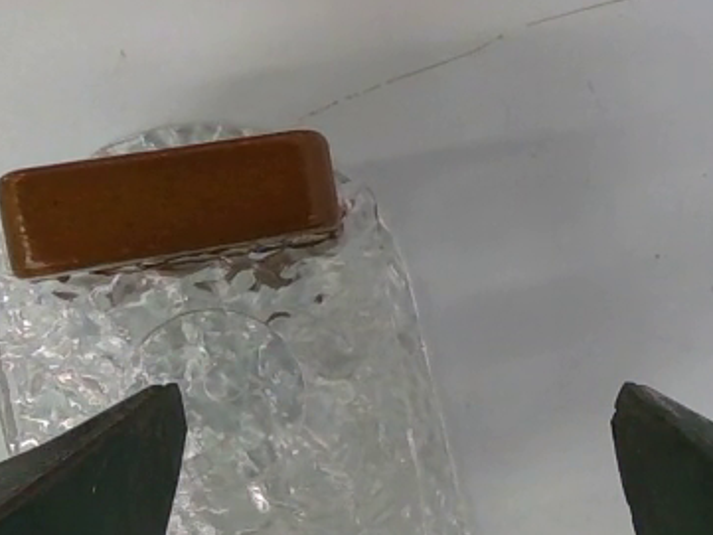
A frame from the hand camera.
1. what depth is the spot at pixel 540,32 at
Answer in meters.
0.24 meters
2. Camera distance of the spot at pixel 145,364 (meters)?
0.22 meters
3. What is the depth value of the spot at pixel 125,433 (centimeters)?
12 centimeters
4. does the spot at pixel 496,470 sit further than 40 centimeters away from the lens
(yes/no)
no
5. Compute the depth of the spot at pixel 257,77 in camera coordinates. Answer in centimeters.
23 centimeters
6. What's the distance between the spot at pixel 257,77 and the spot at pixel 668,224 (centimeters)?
13 centimeters
